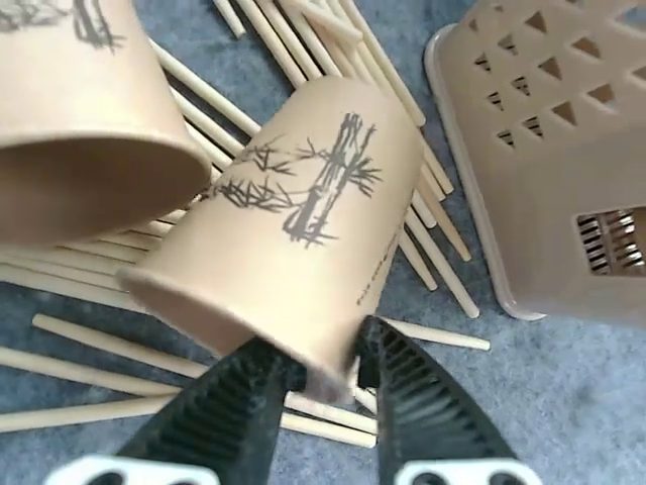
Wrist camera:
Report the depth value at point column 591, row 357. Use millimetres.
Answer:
233 millimetres
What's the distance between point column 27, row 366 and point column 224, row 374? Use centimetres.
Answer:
10.0 centimetres
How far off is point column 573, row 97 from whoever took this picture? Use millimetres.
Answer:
149 millimetres
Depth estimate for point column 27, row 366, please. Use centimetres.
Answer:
15.6 centimetres
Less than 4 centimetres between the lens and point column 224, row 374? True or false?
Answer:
false
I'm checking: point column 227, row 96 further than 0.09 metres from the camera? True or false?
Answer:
true
